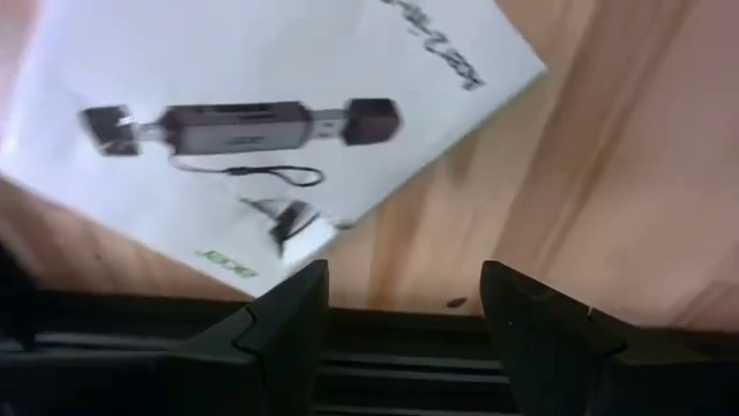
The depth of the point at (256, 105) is 107mm.
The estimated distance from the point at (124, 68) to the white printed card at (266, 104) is 39mm.
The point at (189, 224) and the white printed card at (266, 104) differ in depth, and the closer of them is the white printed card at (266, 104).
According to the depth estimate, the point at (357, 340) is 167mm from the camera.
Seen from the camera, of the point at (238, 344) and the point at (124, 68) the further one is the point at (124, 68).
